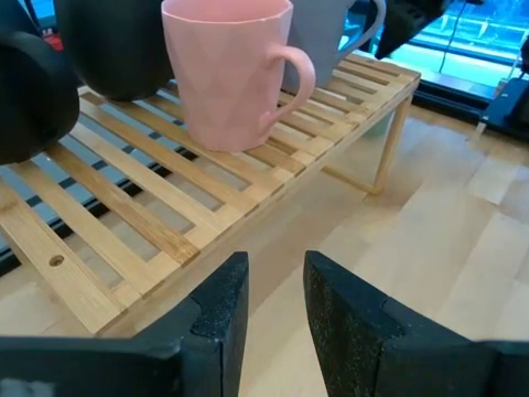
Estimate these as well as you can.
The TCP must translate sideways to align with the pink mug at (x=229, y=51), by 18 mm left.
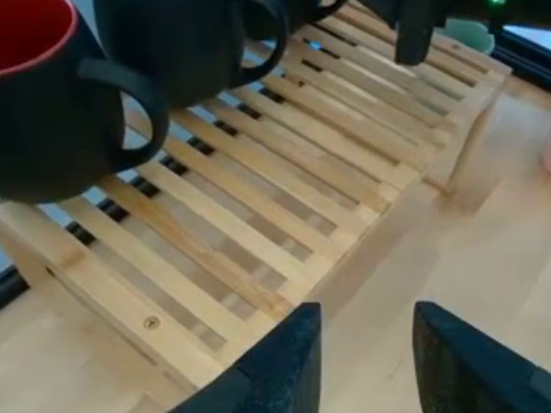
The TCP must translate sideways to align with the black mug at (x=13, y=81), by 158 mm left.
